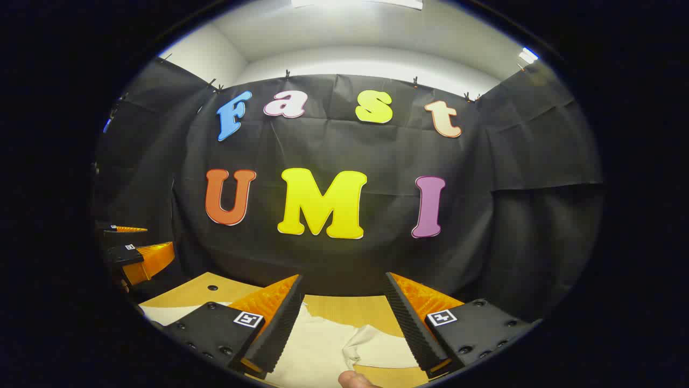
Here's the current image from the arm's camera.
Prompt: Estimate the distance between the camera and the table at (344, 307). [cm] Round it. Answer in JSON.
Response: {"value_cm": 58}

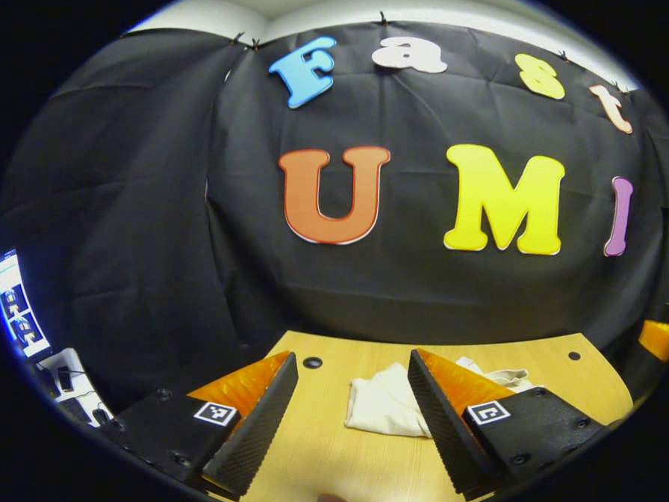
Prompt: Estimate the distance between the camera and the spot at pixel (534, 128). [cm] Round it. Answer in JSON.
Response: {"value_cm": 42}

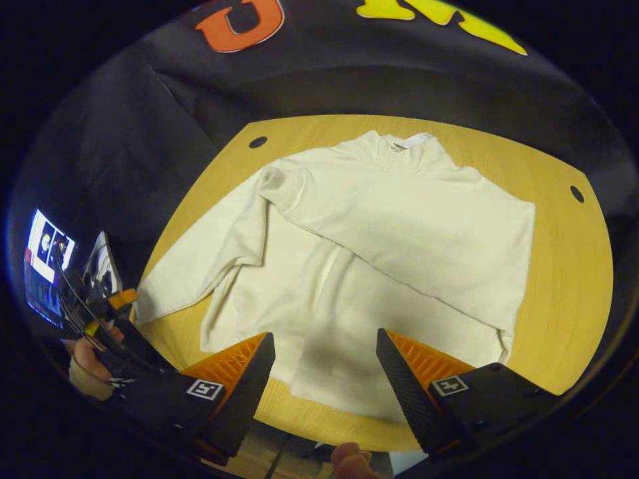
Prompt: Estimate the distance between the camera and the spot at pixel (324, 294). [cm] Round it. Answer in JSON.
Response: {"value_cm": 25}

